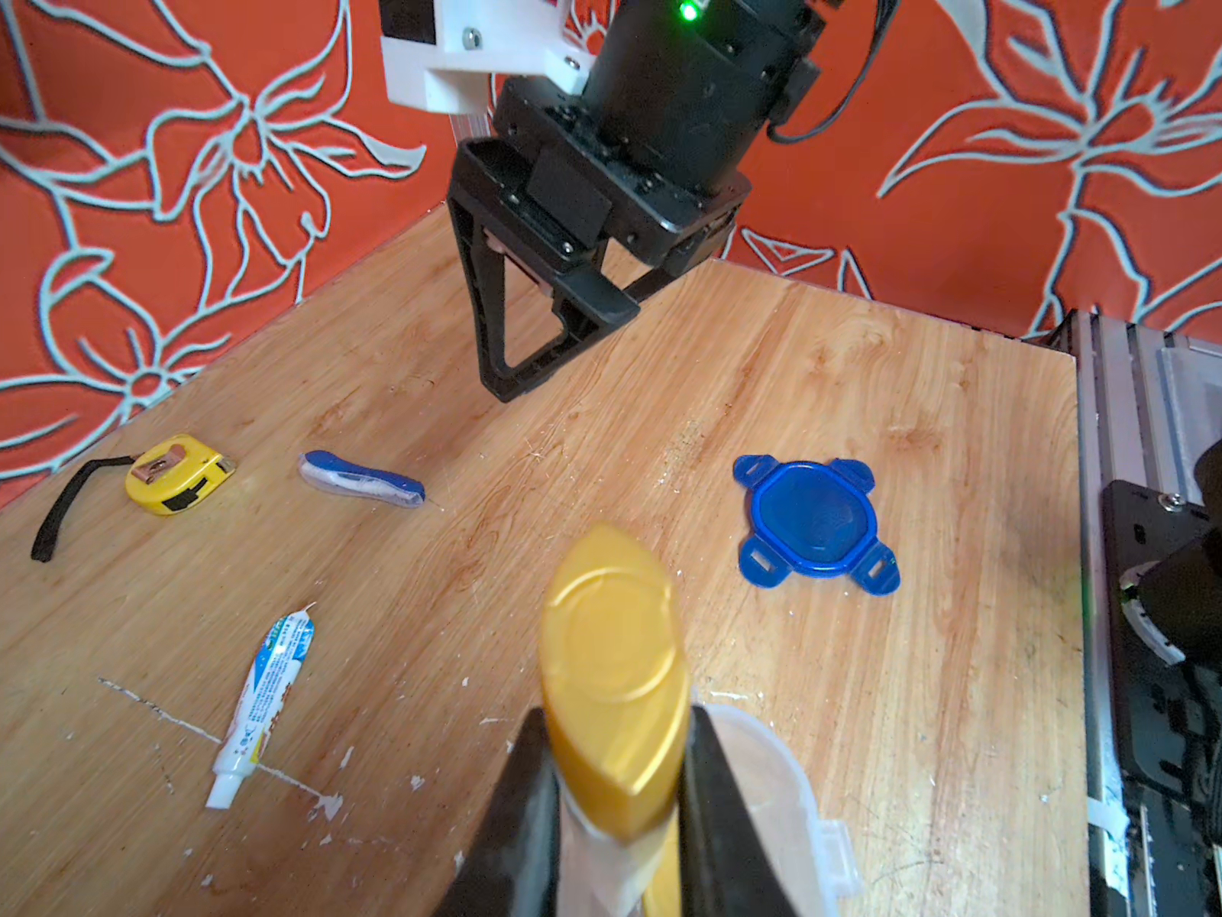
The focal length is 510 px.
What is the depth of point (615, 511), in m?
0.376
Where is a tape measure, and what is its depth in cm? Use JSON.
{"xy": [179, 469], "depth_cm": 37.8}
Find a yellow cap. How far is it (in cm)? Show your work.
Pixel: (612, 704)
Edge pixels: (543, 689), (689, 673)
Size in pixels = sqrt((689 - 543)^2 + (689 - 673)^2) = 147 px
Actual size ≈ 2.3 cm
Depth = focal length * actual size / size in pixels = 510 * 2.3 / 147 = 8.0 cm
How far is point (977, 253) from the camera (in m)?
0.523
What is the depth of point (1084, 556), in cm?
34.5
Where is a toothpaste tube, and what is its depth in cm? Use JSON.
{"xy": [286, 644], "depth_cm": 30.4}
